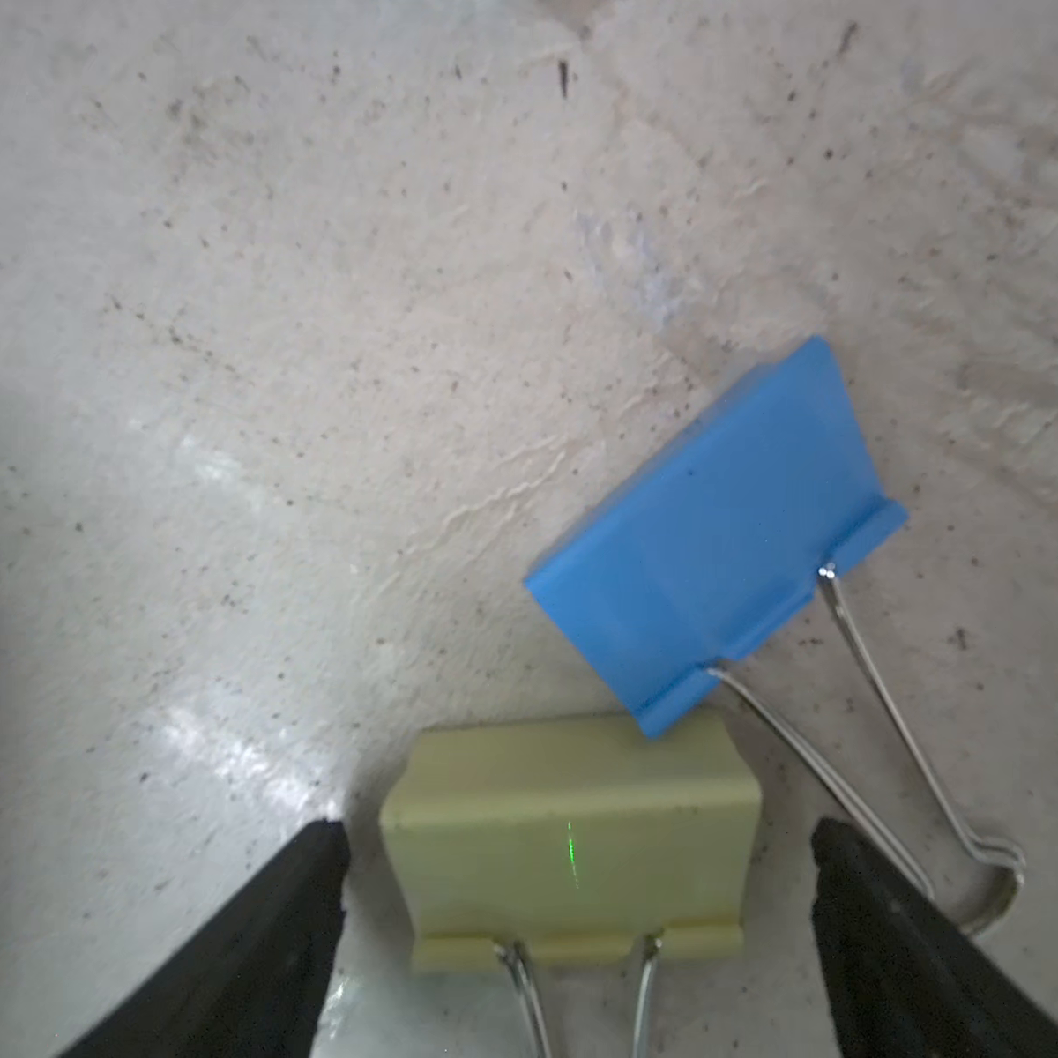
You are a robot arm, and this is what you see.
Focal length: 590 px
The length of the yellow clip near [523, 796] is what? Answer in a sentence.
Based on the photo, the length of the yellow clip near [523, 796] is estimated at 52 mm.
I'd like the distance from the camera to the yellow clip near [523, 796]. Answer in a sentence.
The estimated depth of the yellow clip near [523, 796] from the camera is 84 mm.
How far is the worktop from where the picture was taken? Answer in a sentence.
The worktop lies at roughly 101 mm from the camera.
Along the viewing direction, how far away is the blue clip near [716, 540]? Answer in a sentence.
The blue clip near [716, 540] appears at a camera distance of 86 mm.
